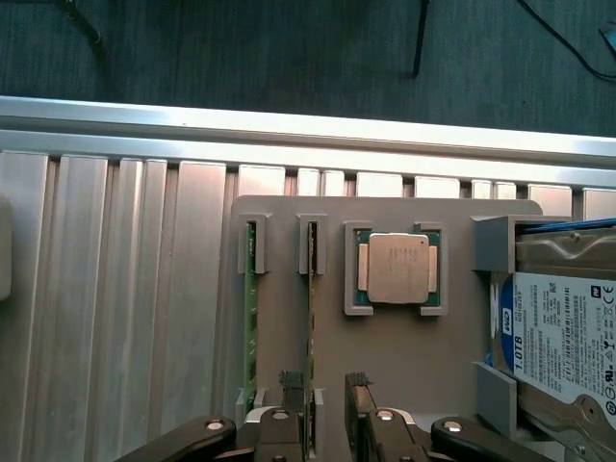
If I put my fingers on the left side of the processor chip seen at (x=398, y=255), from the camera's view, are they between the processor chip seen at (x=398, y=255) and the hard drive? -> No
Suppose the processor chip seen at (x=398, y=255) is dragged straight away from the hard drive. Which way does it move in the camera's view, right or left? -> Left
